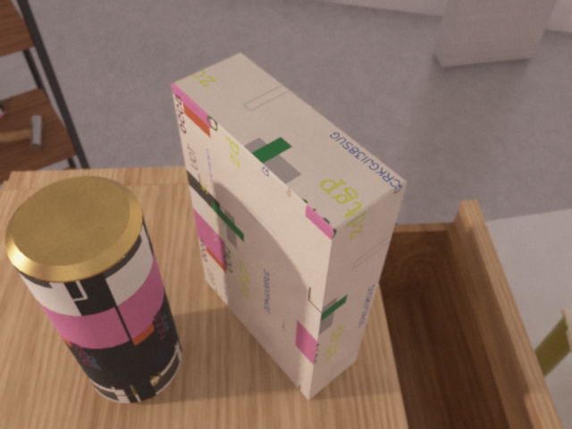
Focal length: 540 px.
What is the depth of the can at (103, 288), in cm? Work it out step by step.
True span ~ 5.1 cm
Opposite edges: (52, 322), (154, 255)
Span in pixels = sqrt((154 - 52)**2 + (322 - 255)**2) = 122 px
Distance = focal length * true span / span in pixels = 540 * 5.1 / 122 = 22.6 cm
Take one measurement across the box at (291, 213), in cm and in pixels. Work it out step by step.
True span ~ 13.7 cm
Opposite edges: (178, 81), (370, 306)
Span in pixels = sqrt((370 - 178)**2 + (306 - 81)**2) = 296 px
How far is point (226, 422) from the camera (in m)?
0.297
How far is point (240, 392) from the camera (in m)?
0.308
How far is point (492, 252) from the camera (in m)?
0.398
